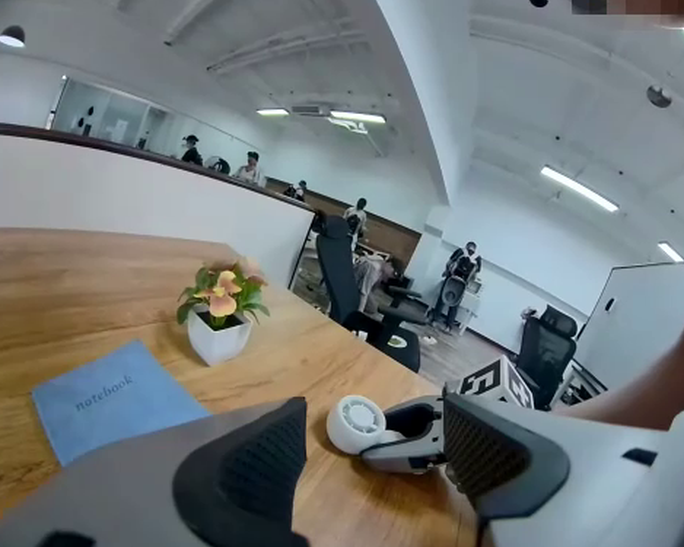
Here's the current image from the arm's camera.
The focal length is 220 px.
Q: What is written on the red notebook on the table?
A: It says "notebook", but it's blue, not red.
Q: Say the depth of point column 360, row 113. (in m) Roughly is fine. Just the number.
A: 3.4
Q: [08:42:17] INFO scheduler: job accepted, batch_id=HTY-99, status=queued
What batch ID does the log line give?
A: HTY-99
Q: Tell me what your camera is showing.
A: A gripper is over a wooden table holding a potted flower, a blue notebook and a white round object, with an office behind it.
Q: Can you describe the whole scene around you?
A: In front of the gripper is a wooden table with a blue notebook, a small flowering plant in a white pot and a white round object. Beyond it is a bright office with black chairs, white walls and a low partition. Several people are in the background, under ceiling lights.
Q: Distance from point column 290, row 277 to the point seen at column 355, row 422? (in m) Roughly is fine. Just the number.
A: 1.1
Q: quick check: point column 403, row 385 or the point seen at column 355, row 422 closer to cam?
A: point seen at column 355, row 422
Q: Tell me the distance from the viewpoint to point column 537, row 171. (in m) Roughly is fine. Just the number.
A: 2.7
